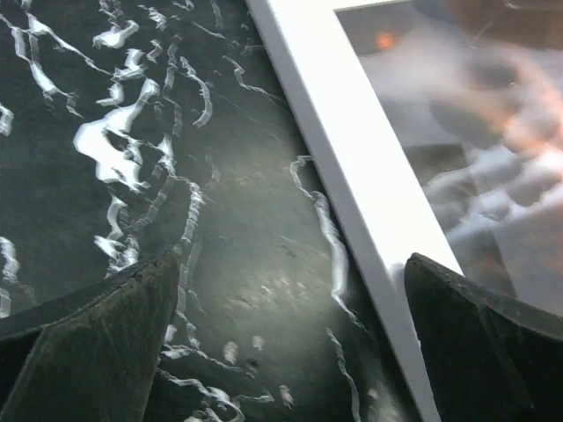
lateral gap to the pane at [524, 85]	14 cm to the right
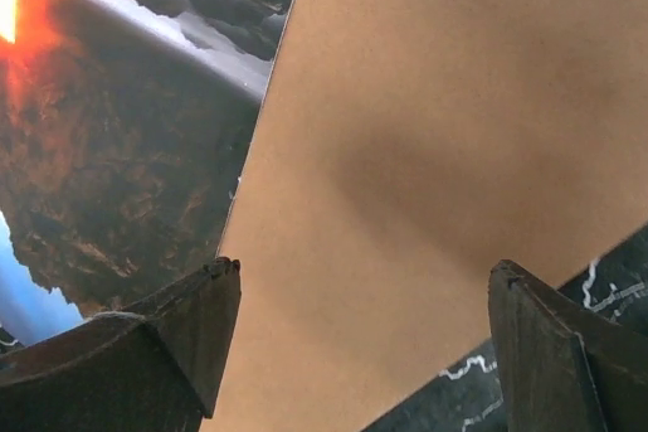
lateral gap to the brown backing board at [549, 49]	5 cm to the right
